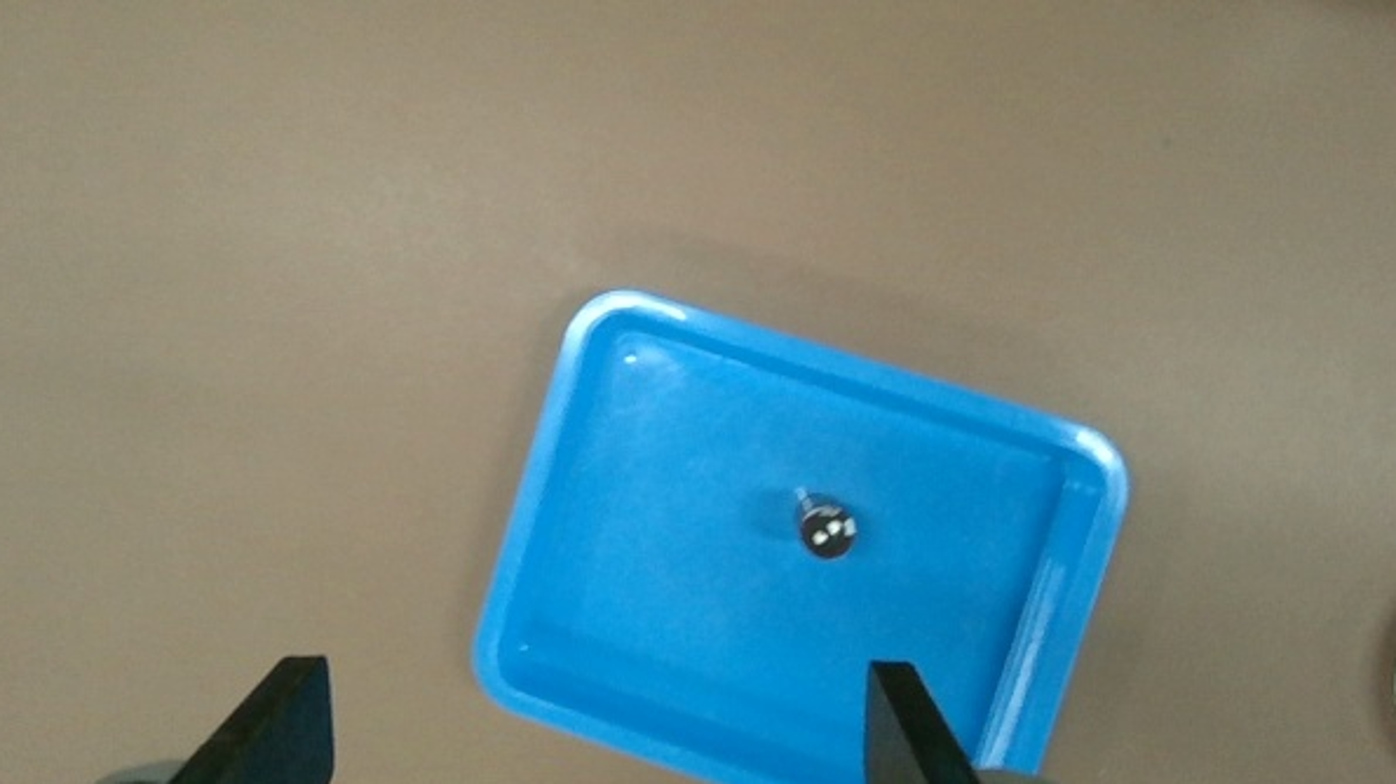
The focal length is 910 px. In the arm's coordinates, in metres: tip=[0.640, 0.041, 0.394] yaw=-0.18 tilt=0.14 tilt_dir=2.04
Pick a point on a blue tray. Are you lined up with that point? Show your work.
Blue tray: at (665, 620)
Where the gripper would land: (694, 480)
Offset right in the image ~ -0.020 m
Offset up in the image ~ -0.088 m
Image right, in the arm's axes = (cos(yaw), sin(yaw)) = (cos(-0.18), sin(-0.18)) = (0.984, -0.179)
Image up, in the arm's axes = (-sin(yaw), cos(yaw)) = (0.179, 0.984)
Move = offset right * image right + offset up * image up = -0.020 * (0.984, -0.179) + (-0.088) * (0.179, 0.984) = (-0.035, -0.083) m
New position = tip + move = (0.640, 0.041) + (-0.035, -0.083) = (0.605, -0.042) m
Length of the move = sqrt((-0.035)**2 + (-0.083)**2) = 0.090 m
Lined up (within 0.02 m)? 0.090 >= 0.02, so no
